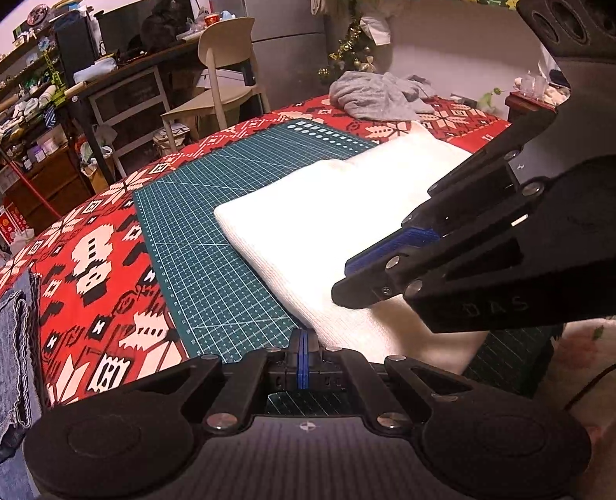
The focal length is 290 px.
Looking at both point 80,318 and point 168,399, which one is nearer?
point 168,399

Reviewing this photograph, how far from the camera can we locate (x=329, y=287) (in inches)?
6.50

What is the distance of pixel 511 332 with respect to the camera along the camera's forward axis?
15.3 centimetres

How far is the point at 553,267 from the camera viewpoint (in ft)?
0.147

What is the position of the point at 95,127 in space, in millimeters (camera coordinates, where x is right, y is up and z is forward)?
(-1236, 744, 1244)

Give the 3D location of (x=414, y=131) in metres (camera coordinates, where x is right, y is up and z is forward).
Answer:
(0.135, 0.154, 0.332)

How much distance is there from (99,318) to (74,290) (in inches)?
2.80

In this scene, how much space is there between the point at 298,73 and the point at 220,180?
1.525 meters

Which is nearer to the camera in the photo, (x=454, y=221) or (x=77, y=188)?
(x=454, y=221)

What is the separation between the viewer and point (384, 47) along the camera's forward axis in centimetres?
125.5

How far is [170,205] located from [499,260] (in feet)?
1.081

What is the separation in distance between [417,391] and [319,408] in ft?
0.289

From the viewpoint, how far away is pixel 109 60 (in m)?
0.915

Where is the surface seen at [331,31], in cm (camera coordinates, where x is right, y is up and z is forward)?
(14.2, 132.4, 137.5)

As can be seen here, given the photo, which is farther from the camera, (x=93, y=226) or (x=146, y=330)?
(x=93, y=226)

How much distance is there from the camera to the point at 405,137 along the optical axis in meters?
0.323

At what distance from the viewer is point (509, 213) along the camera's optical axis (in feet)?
0.234

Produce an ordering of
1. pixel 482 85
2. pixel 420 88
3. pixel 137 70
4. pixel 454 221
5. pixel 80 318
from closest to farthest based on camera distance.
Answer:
pixel 454 221 < pixel 80 318 < pixel 420 88 < pixel 482 85 < pixel 137 70

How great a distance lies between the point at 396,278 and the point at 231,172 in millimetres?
290

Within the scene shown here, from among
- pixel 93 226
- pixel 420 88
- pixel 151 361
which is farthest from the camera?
pixel 420 88

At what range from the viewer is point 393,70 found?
1319 mm

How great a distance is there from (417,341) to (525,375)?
86mm

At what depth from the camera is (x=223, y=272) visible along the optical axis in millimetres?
220
